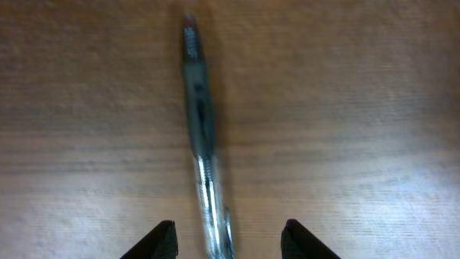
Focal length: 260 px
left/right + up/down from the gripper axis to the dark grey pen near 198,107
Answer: 1.4 cm to the left, 3.8 cm up
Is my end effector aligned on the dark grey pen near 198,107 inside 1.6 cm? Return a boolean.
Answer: false
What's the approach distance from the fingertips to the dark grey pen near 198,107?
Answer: around 3.4 cm
